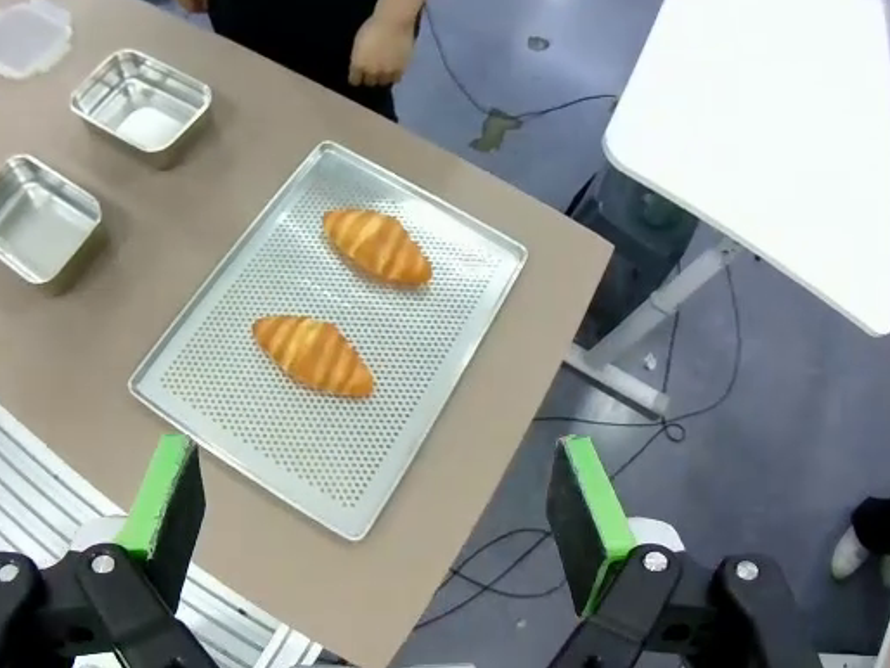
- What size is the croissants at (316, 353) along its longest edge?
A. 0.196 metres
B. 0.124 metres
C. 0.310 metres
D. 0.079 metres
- B
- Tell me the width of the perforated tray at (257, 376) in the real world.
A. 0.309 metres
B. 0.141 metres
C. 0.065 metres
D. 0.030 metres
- A
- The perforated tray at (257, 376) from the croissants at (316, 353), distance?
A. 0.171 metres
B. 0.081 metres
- B
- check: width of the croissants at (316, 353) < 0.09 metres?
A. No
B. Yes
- B
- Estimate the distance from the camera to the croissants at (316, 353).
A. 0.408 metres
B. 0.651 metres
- B
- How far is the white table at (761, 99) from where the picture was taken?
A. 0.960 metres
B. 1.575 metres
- A
